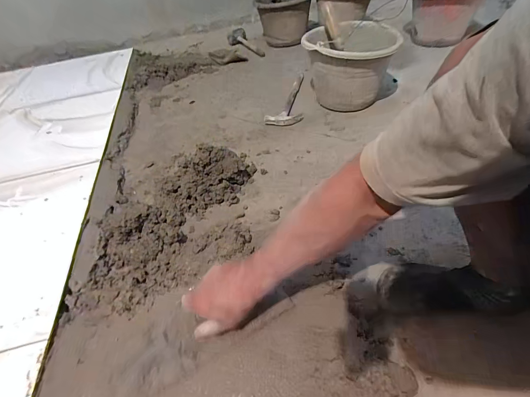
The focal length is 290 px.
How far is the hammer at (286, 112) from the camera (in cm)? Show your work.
Edge pixels: (304, 76), (264, 123)
Actual span across the line of sight ≈ 21.7 cm
Span in the image = √((304 − 264)² + (123 − 76)²) = 62 px
Depth = focal length × actual span / span in the image = 290 × 21.7 / 62 = 101.5 cm
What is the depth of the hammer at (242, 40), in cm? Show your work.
Edge pixels: (236, 28), (262, 57)
Actual span across the line of sight ≈ 18.7 cm
Span in the image = √((262 − 236)² + (57 − 28)²) = 39 px
Depth = focal length × actual span / span in the image = 290 × 18.7 / 39 = 139.1 cm
